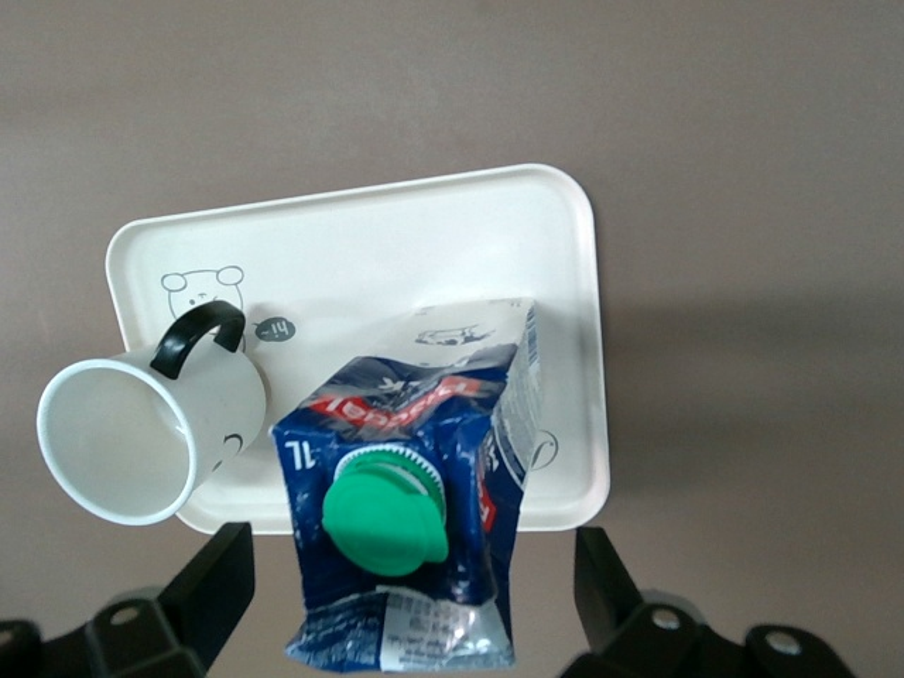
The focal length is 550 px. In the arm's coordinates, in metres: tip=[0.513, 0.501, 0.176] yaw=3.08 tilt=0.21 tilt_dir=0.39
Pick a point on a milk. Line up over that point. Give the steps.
Milk: pixel (410, 480)
Going straight down, the gripper lands at: (419, 540)
Error right in the picture ~ 0.003 m
Error up in the picture ~ 0.029 m
Picture right, in the arm's axes = (cos(yaw), sin(yaw)) = (cos(3.08), sin(3.08)) = (-0.998, 0.062)
Picture up, in the arm's axes = (-sin(yaw), cos(yaw)) = (-0.062, -0.998)
Move = error right * picture right + error up * picture up = 0.003 * (-0.998, 0.062) + 0.029 * (-0.062, -0.998) = (-0.005, -0.029) m
Target = tip + move = (0.513, 0.501) + (-0.005, -0.029) = (0.508, 0.472) m
Length of the move = sqrt((-0.005)**2 + (-0.029)**2) = 0.029 m
Lined up before moving (within 0.02 m)? 0.029 >= 0.02, so no
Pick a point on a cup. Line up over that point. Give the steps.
Cup: pixel (143, 431)
Going straight down, the gripper lands at: (419, 540)
Error right in the picture ~ -0.216 m
Error up in the picture ~ -0.033 m, ignoring height (the point only appears above the landing spot because of the viewpoint)
Picture right, in the arm's axes = (cos(yaw), sin(yaw)) = (cos(3.08), sin(3.08)) = (-0.998, 0.062)
Picture up, in the arm's axes = (-sin(yaw), cos(yaw)) = (-0.062, -0.998)
Move = error right * picture right + error up * picture up = -0.216 * (-0.998, 0.062) + (-0.033) * (-0.062, -0.998) = (0.218, 0.020) m
Target = tip + move = (0.513, 0.501) + (0.218, 0.020) = (0.731, 0.521) m
Length of the move = sqrt(0.218**2 + 0.020**2) = 0.219 m
Lined up before moving (within 0.02 m)? 0.219 >= 0.02, so no
